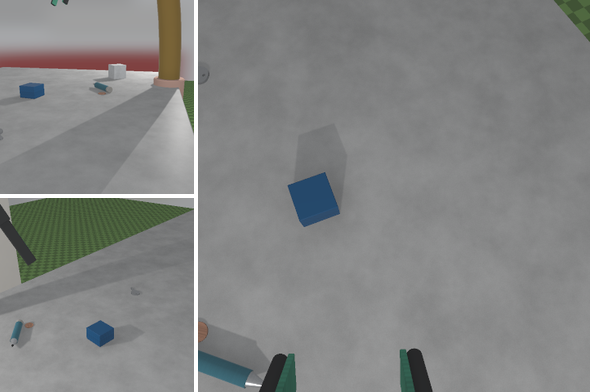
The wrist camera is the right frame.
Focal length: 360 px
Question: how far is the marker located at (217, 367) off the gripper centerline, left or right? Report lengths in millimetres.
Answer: Close to 130 mm to the left.

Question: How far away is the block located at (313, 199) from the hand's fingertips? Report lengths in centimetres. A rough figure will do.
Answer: Close to 25 cm.

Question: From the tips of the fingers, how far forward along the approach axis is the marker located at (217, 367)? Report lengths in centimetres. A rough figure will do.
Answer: That'd be 18 cm.

